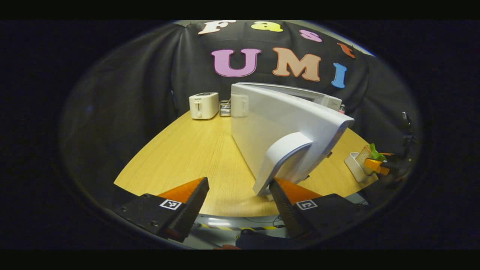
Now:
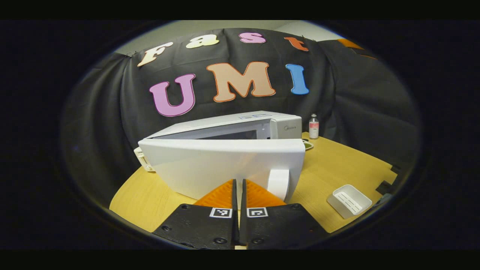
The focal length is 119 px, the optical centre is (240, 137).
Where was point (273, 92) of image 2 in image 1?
[318, 79]
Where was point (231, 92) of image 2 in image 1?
[287, 70]
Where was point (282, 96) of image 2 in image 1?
[324, 84]
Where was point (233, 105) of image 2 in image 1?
[284, 80]
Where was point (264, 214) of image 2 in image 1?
on the gripper
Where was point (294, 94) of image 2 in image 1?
[332, 86]
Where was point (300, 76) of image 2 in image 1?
[342, 74]
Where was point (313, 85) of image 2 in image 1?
[349, 84]
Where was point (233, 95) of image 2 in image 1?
[288, 73]
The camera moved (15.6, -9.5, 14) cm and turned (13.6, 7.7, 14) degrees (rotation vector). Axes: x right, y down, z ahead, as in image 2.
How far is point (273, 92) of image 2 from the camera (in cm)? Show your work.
In image 1: (318, 79)
Lens distortion: too large to triangulate
Depth ≈ 65.3 cm
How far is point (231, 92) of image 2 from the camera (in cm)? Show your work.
In image 1: (287, 70)
Lens distortion: too large to triangulate
Depth ≈ 62.8 cm
